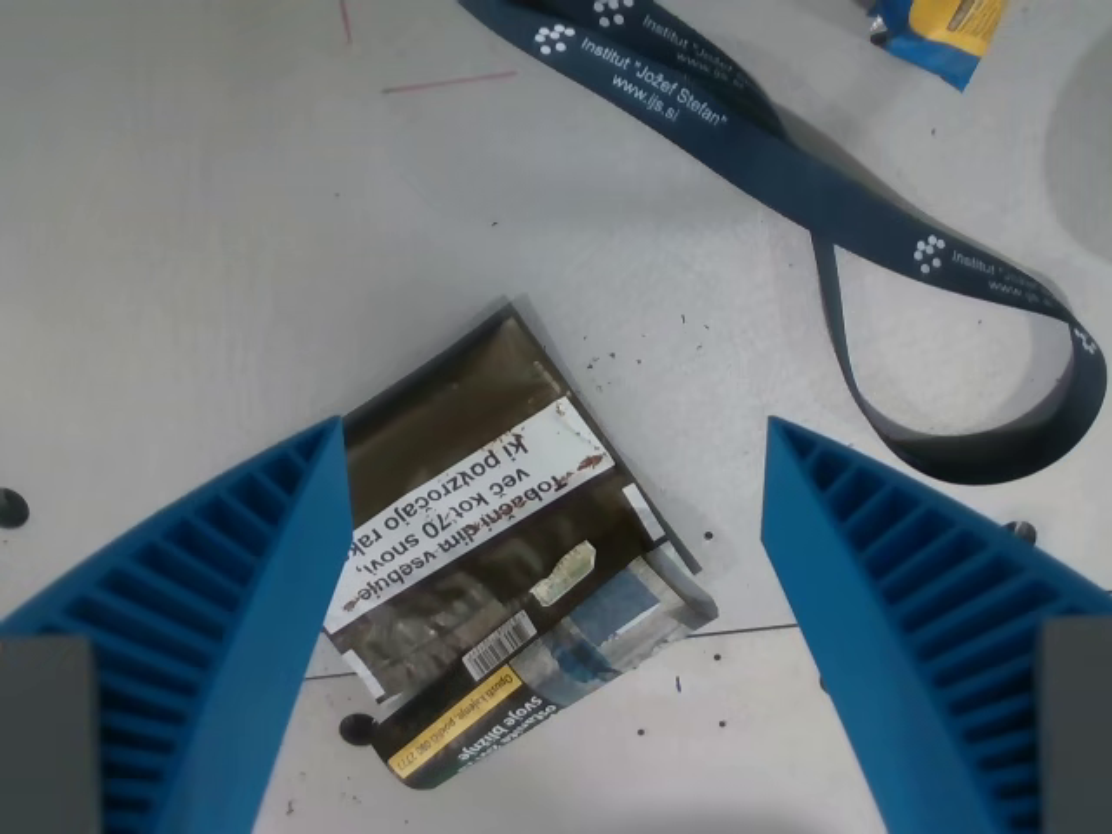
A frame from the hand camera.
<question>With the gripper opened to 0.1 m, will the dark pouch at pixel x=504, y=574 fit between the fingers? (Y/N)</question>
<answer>N.</answer>
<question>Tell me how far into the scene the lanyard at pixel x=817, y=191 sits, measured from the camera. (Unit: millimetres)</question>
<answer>The camera sees the lanyard at pixel x=817, y=191 at a depth of 350 mm.</answer>
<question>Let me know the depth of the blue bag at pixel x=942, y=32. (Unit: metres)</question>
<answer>The camera is separated from the blue bag at pixel x=942, y=32 by 0.319 m.</answer>
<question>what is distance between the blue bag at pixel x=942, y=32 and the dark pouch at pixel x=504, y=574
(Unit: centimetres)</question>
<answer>As the crow flies, the blue bag at pixel x=942, y=32 to the dark pouch at pixel x=504, y=574 is 24.5 cm.</answer>
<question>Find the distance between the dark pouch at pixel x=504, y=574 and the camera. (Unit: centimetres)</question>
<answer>The depth of the dark pouch at pixel x=504, y=574 is 41.7 cm.</answer>
